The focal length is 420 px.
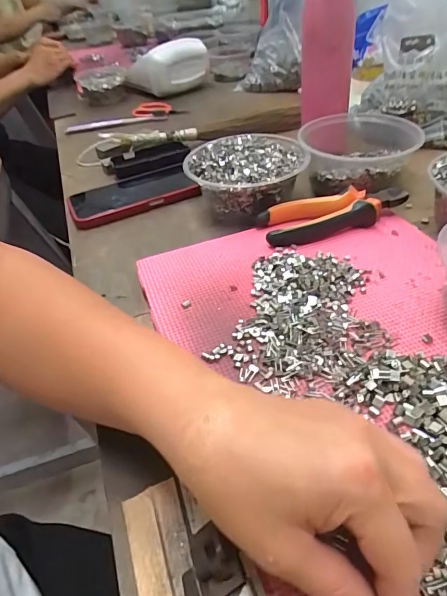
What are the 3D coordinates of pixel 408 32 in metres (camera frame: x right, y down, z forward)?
(0.240, -0.345, 0.542)

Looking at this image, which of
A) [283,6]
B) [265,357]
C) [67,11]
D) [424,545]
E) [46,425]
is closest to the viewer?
[424,545]

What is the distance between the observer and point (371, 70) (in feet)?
2.479

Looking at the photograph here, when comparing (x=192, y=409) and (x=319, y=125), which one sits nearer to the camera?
(x=192, y=409)

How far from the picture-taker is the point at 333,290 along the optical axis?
344mm

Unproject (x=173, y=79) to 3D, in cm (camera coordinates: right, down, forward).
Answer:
(-10.4, -45.1, 86.2)

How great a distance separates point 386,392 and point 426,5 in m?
0.515

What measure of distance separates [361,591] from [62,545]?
1.044ft

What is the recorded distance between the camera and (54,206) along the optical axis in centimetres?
111.2

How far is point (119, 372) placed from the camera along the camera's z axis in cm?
21.3

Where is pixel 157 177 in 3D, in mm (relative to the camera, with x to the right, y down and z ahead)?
(-91, -165, 573)

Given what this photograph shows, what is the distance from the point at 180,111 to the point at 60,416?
802mm

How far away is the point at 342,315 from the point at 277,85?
678 mm

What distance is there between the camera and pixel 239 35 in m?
1.053

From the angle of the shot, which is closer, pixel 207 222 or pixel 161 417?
pixel 161 417

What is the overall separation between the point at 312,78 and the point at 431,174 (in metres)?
0.210

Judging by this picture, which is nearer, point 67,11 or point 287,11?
point 287,11

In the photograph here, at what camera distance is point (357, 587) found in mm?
168

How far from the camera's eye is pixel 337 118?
52.9 cm

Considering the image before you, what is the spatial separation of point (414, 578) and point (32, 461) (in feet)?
2.860

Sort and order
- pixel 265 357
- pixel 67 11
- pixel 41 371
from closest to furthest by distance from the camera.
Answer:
pixel 41 371, pixel 265 357, pixel 67 11

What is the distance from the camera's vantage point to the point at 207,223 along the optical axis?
1.574ft

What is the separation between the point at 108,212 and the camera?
1.643 feet
